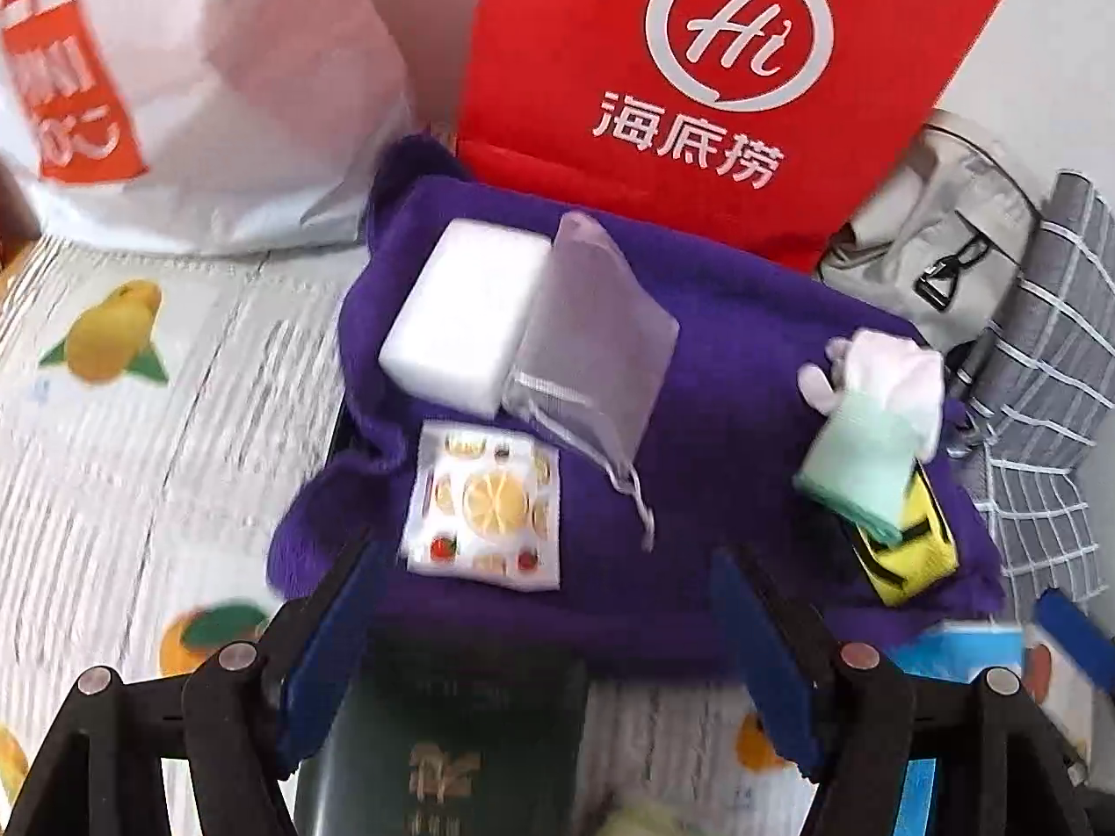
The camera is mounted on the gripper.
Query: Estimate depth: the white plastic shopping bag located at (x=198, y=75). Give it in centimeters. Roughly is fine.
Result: 13
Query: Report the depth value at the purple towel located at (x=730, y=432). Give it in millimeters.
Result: 266
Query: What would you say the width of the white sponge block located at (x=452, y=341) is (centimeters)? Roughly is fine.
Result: 5
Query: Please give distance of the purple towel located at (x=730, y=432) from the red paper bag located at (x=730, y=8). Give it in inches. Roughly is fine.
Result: 8
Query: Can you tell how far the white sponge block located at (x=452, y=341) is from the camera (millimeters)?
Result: 213
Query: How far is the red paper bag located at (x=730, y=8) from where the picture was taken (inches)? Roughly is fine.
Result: 7
